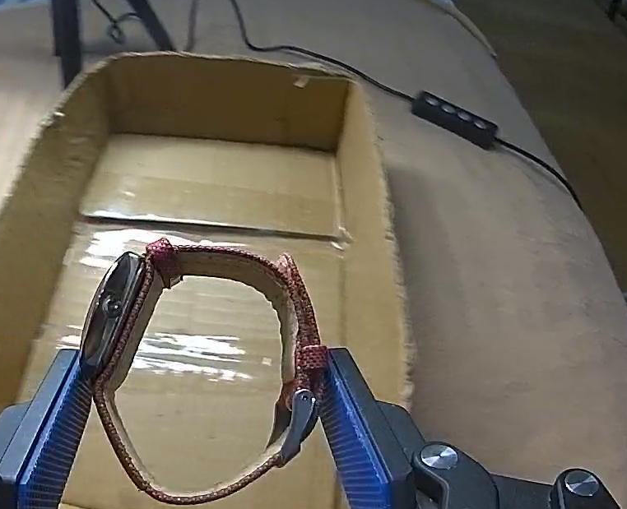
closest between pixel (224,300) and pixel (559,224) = Pixel (224,300).
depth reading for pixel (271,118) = 31.7 cm.
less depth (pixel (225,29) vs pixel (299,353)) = Pixel (299,353).
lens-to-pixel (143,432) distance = 20.8 cm.
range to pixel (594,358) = 27.7 cm.
